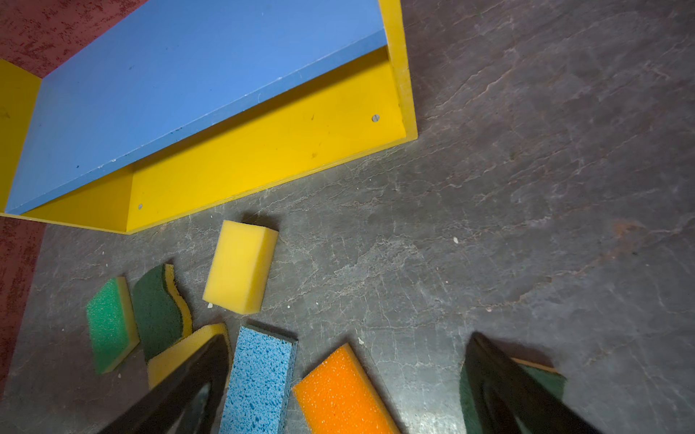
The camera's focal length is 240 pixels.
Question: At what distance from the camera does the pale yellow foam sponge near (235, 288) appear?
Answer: 29.4 centimeters.

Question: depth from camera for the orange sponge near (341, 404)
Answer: 23.2 centimeters.

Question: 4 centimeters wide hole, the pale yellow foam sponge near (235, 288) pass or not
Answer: No.

